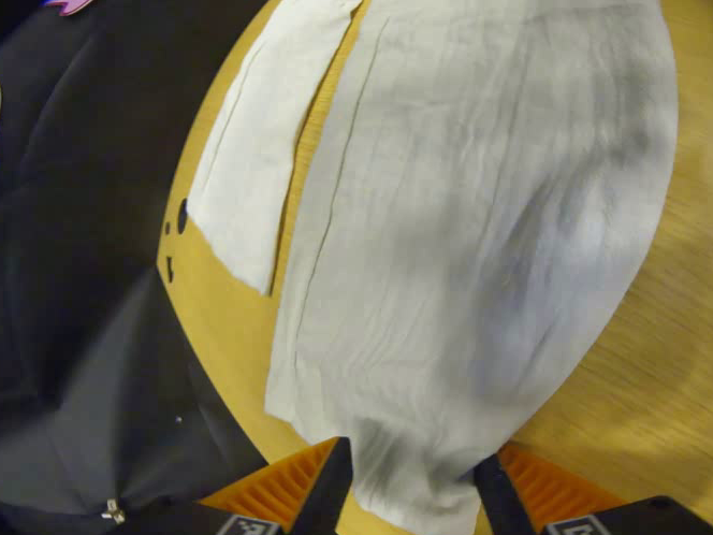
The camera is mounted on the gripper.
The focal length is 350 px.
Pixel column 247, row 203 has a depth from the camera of 27.5 centimetres.
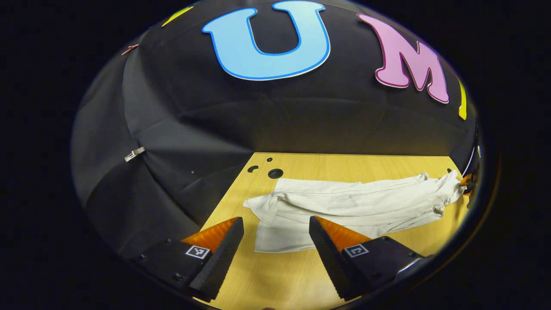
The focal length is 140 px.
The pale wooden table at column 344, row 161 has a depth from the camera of 47.1 centimetres.
